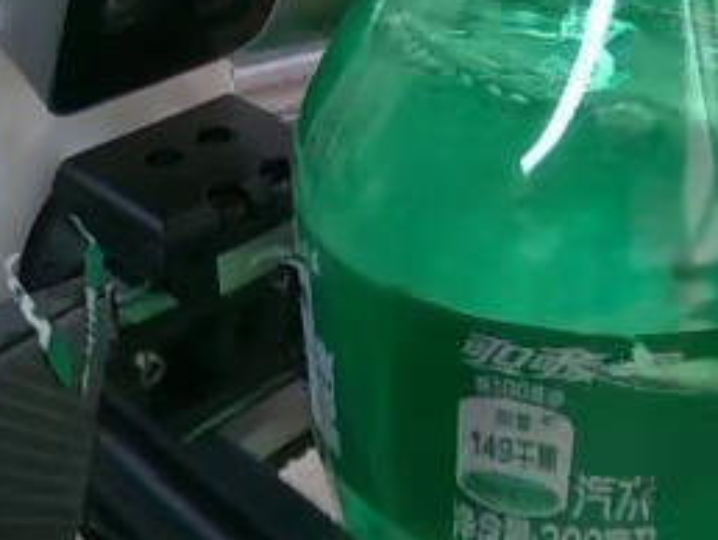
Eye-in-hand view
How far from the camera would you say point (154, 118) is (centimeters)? The camera is 17.2 centimeters from point (154, 118).
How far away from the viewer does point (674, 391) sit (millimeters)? Its depth is about 99 millimeters.
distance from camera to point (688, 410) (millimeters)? I'd say 100 millimeters.
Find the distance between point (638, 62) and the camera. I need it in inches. The camera is 3.6 inches from point (638, 62).
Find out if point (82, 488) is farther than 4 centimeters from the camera yes
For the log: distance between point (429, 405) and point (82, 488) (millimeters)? Roughly 35 millimeters in a straight line.
